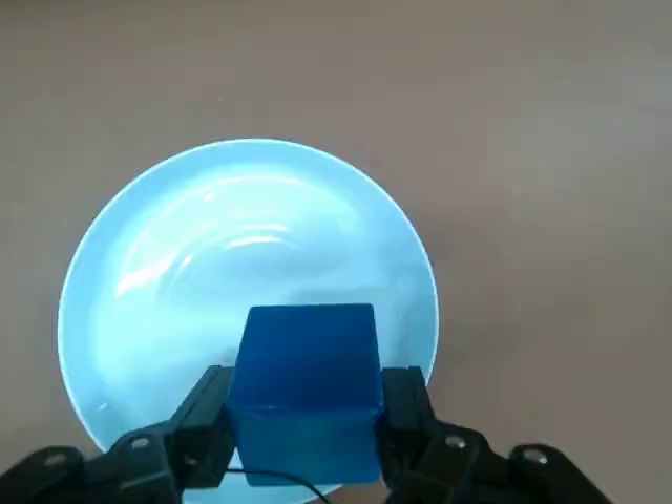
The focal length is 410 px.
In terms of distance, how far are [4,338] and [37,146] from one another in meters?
0.10

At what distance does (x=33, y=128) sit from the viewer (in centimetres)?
20.1

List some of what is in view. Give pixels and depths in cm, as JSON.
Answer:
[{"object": "blue cube", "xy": [309, 375], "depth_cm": 12.3}, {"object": "blue plate", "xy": [210, 261], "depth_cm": 21.3}]

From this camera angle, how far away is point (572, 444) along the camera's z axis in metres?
0.26

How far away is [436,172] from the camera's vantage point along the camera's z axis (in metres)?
0.24

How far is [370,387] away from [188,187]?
0.14m

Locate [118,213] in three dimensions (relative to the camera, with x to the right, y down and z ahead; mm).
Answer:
(-105, -20, 192)

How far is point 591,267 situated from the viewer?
26.7 centimetres

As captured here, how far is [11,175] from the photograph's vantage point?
199 millimetres

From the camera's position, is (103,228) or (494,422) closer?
(103,228)

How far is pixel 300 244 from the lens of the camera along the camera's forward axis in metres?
0.22

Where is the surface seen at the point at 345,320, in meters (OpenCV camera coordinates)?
(0.002, 0.023, 0.142)

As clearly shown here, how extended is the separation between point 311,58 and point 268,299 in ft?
0.46

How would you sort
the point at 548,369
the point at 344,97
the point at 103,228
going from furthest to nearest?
the point at 548,369, the point at 344,97, the point at 103,228

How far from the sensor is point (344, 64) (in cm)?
23.5

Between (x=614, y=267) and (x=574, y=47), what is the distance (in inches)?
5.86

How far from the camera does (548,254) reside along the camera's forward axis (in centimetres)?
26.1
